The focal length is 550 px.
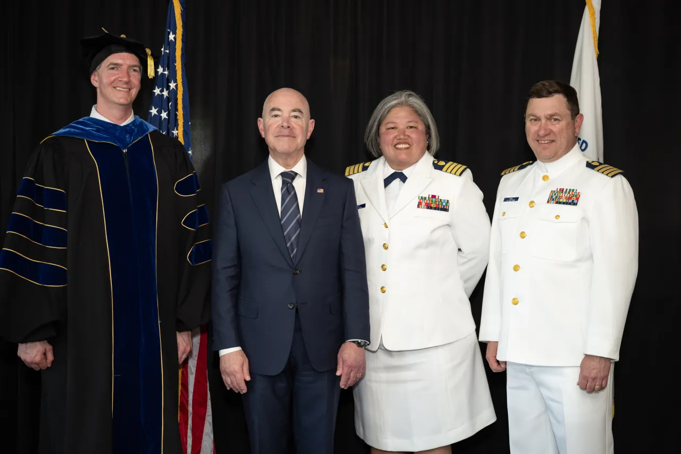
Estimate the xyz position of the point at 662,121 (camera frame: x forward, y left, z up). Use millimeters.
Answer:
(3424, -2024, 665)

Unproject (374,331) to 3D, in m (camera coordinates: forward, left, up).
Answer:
(2.62, -0.17, -0.50)

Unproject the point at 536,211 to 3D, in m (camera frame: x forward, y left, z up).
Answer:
(2.49, -0.89, 0.07)

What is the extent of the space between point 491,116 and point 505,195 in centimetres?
94

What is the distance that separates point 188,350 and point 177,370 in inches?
5.2

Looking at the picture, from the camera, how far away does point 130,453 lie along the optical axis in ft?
8.08

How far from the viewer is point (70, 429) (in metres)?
2.30

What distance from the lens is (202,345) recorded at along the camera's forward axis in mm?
3072

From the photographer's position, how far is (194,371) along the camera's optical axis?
3066 millimetres

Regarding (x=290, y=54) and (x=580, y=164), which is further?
(x=290, y=54)

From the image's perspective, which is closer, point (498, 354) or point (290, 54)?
point (498, 354)

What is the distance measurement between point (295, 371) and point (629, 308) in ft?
7.54

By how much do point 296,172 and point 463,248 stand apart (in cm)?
92

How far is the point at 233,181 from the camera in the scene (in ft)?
8.09

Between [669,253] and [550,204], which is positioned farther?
[669,253]

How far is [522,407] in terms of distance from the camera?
2516mm

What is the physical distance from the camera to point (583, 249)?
2359 mm

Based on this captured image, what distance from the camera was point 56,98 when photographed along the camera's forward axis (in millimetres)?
3336

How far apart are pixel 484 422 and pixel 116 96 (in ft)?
7.79

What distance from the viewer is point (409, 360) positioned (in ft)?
8.58

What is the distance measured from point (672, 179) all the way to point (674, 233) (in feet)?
1.11
